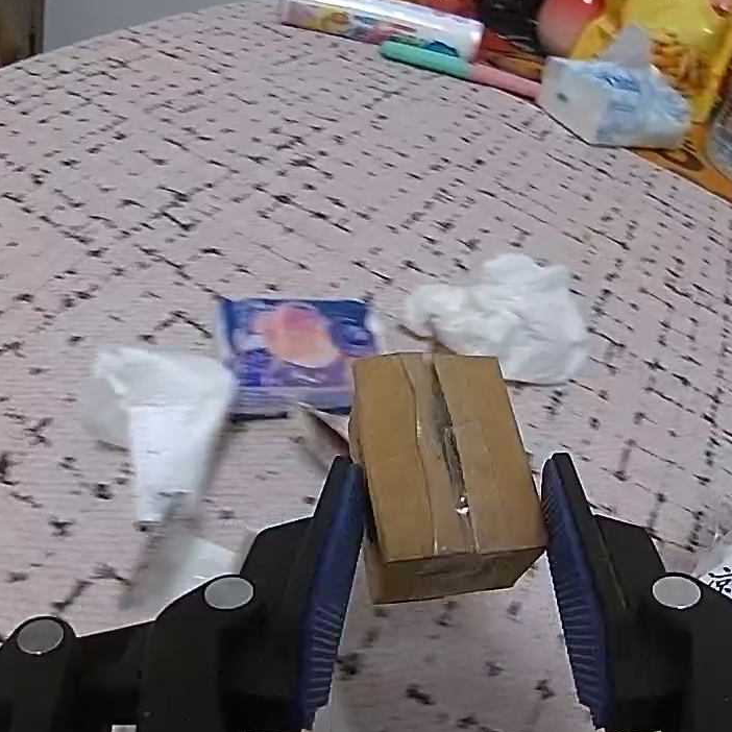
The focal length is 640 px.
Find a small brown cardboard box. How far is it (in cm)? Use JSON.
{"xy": [434, 428], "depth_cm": 12.5}
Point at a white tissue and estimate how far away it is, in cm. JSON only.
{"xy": [155, 404], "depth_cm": 19.8}
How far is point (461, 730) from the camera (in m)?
0.170
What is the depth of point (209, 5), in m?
1.257
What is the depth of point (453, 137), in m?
0.485
